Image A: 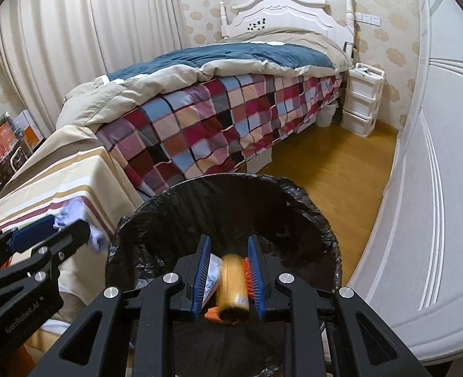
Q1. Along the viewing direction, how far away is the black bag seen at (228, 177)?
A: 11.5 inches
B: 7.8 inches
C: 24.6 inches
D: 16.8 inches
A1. A

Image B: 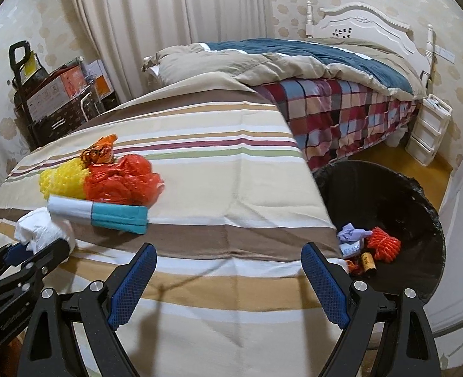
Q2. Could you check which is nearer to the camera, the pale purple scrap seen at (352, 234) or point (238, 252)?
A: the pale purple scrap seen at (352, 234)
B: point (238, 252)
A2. B

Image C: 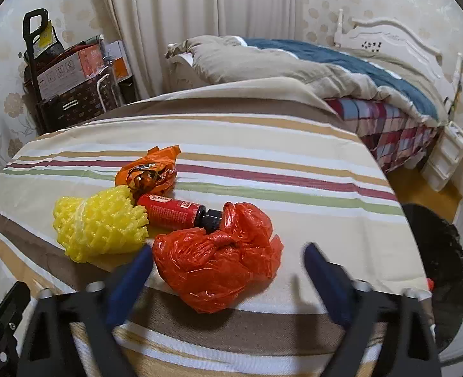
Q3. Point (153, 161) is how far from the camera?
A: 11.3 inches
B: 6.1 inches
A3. B

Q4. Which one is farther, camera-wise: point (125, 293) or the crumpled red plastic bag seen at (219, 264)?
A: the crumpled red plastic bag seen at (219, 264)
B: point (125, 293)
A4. A

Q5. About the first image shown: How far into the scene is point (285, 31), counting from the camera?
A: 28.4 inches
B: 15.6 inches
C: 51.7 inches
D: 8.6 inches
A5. C

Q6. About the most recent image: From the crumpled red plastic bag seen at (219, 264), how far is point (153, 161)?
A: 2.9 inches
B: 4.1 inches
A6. B

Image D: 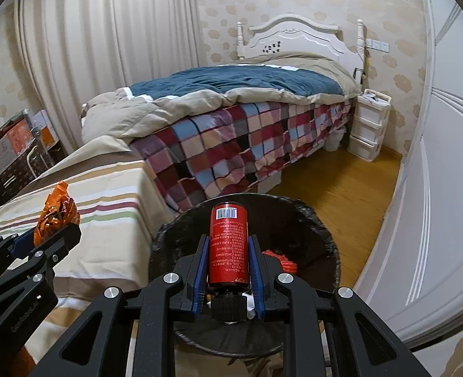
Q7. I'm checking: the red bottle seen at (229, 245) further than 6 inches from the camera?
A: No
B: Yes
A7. A

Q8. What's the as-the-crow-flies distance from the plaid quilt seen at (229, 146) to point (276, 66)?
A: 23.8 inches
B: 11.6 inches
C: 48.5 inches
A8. C

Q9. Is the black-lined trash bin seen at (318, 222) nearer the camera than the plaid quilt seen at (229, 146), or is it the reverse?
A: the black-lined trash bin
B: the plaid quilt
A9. A

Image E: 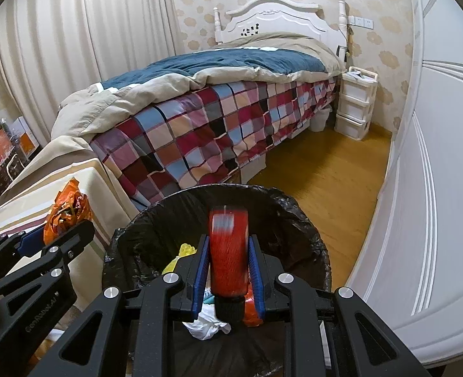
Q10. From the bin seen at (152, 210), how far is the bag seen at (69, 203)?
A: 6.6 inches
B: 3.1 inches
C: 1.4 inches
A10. A

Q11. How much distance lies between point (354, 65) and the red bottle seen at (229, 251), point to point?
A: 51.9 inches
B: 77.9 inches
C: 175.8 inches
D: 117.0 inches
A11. B

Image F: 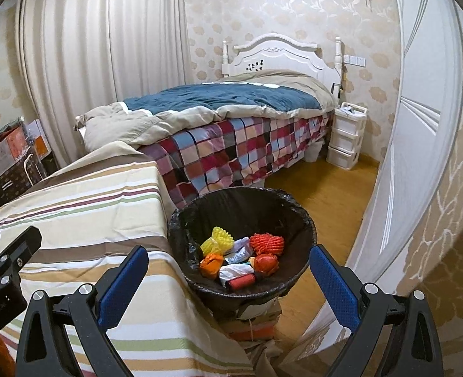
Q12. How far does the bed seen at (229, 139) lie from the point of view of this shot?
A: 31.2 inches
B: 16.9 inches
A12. A

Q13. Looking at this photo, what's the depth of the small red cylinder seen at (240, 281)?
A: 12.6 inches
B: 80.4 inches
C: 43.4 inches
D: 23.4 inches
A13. A

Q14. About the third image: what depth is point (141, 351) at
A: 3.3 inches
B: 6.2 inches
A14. A

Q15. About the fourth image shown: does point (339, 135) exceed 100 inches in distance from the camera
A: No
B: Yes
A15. A

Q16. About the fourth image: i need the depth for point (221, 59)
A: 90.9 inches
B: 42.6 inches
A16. A

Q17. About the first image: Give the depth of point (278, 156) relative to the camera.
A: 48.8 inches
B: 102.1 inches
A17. A

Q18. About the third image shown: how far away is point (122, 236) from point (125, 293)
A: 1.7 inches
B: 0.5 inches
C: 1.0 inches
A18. A

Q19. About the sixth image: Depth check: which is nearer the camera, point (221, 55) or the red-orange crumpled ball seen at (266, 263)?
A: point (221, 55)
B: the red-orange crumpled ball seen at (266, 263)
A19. B

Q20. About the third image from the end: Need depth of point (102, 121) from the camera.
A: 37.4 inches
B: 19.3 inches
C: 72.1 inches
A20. B

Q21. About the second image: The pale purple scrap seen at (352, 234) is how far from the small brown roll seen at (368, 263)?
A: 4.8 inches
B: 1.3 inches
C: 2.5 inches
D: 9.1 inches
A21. C

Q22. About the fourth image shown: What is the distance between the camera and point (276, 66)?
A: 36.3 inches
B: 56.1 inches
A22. B

